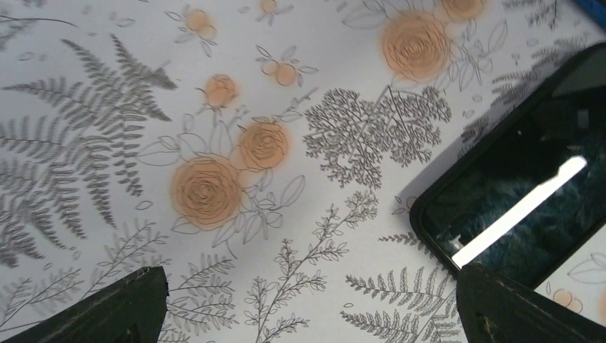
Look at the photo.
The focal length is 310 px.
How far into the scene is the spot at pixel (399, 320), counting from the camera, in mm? The depth is 172mm.
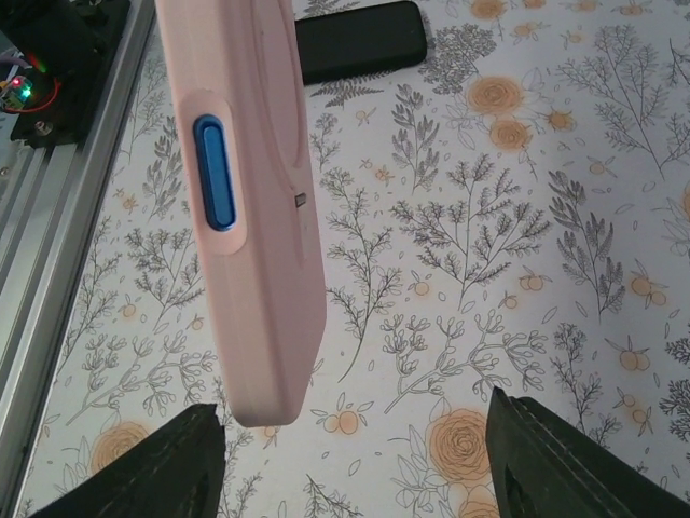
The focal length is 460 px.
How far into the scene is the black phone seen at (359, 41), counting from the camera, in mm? The depth is 399mm.
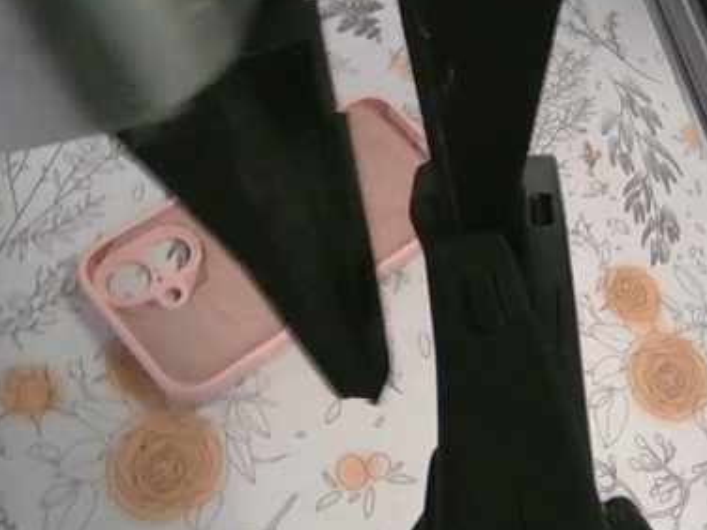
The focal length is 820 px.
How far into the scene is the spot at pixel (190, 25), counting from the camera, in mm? The depth is 45mm.
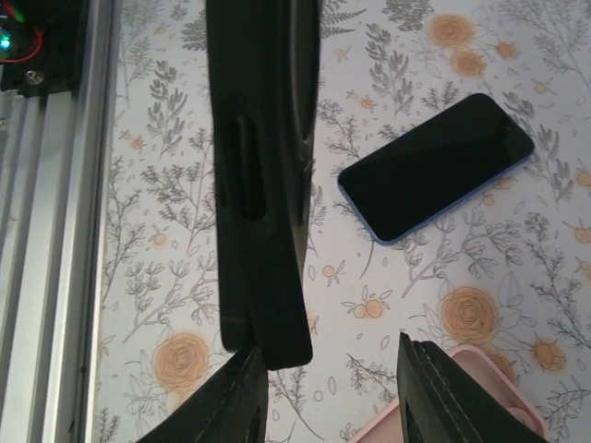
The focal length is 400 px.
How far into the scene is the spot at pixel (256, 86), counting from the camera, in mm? The depth is 70mm.
